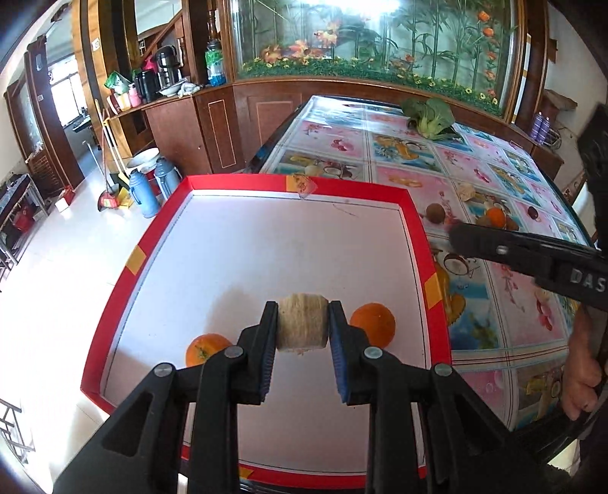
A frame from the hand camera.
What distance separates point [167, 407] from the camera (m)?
0.048 meters

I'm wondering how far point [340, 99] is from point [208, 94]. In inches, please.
36.1 inches

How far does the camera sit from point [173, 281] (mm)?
185 millimeters

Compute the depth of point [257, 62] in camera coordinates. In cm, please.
101.8 centimeters

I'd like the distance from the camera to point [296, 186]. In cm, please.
24.6 centimeters

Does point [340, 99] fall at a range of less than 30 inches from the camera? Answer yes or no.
Yes

